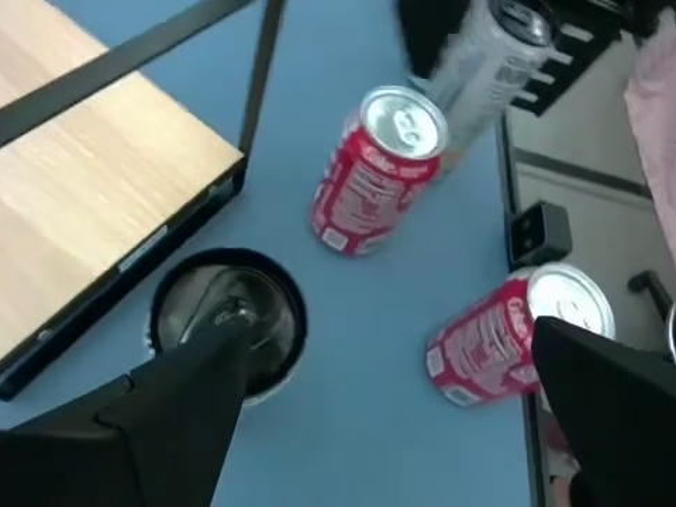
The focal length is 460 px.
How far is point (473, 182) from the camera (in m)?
0.44
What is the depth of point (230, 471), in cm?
27.2
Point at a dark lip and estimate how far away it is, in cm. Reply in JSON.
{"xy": [244, 258], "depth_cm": 16.5}
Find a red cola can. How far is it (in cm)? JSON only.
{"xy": [385, 161], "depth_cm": 26.0}
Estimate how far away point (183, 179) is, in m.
0.29
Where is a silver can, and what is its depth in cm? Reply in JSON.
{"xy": [502, 44], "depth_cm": 28.8}
